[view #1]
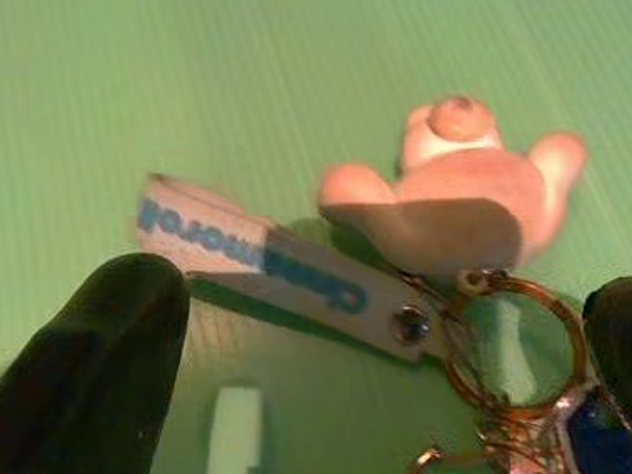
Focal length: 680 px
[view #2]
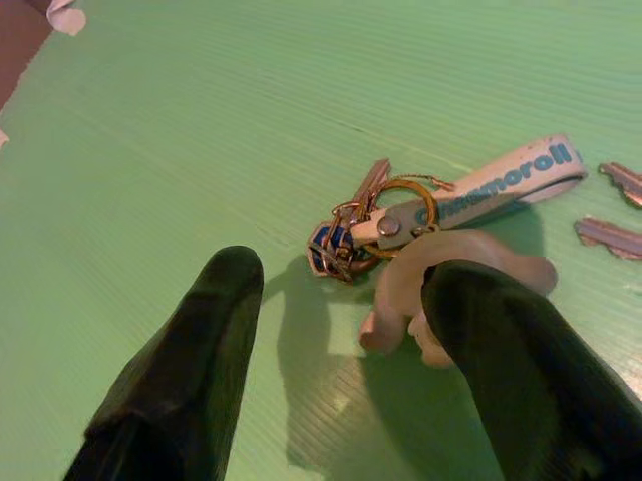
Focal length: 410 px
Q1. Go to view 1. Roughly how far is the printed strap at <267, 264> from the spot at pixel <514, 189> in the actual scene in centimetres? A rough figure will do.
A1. 5 centimetres.

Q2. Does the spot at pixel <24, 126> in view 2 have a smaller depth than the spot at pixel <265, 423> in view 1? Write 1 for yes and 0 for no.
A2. 0

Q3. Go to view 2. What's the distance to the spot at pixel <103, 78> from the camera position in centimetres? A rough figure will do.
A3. 26 centimetres.

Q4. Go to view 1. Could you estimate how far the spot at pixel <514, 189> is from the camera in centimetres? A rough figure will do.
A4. 12 centimetres.

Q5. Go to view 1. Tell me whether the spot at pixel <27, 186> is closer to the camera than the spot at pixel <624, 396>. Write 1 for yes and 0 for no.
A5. 0

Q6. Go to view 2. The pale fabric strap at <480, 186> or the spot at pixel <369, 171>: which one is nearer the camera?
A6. The pale fabric strap at <480, 186>.

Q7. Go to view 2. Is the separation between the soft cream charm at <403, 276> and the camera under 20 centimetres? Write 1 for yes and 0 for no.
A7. 1

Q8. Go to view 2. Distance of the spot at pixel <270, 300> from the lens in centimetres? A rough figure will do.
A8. 15 centimetres.

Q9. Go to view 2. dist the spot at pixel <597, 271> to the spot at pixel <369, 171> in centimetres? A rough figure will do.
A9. 8 centimetres.

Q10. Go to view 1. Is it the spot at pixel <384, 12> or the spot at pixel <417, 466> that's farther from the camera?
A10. The spot at pixel <384, 12>.

